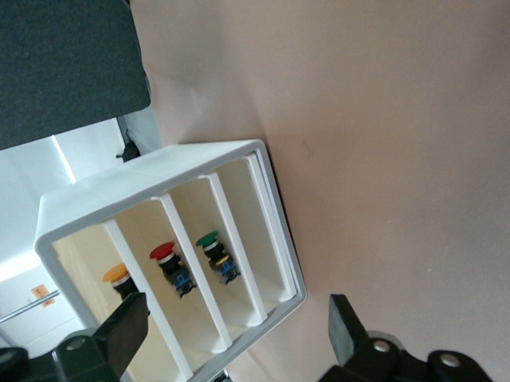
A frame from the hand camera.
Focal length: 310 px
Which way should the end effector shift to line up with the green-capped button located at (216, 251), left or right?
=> left
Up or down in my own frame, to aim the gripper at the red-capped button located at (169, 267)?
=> down
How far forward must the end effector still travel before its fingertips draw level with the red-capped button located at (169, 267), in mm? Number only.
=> 276
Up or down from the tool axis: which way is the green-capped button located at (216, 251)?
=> down
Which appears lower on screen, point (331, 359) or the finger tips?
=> point (331, 359)
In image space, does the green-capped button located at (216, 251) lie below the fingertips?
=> no
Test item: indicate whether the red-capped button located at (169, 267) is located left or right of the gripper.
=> left
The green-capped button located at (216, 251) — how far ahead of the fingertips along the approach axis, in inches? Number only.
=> 12.0
